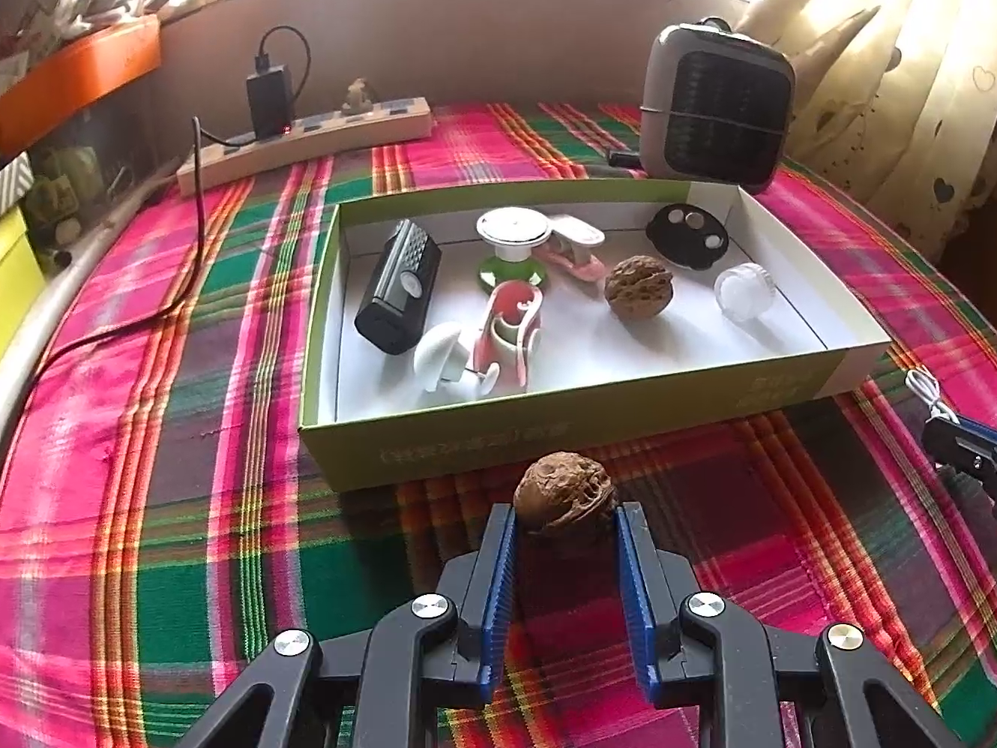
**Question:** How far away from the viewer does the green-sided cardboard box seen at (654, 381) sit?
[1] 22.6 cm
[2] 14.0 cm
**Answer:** [2]

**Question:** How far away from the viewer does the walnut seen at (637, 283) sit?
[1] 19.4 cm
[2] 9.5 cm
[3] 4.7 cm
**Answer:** [1]

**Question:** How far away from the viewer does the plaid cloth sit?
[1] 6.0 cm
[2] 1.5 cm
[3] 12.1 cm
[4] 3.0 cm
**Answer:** [3]

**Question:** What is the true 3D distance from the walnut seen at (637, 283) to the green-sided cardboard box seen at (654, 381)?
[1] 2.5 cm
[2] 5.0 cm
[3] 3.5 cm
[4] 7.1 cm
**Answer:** [4]

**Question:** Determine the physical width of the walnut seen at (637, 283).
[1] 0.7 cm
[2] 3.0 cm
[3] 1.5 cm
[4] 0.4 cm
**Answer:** [2]

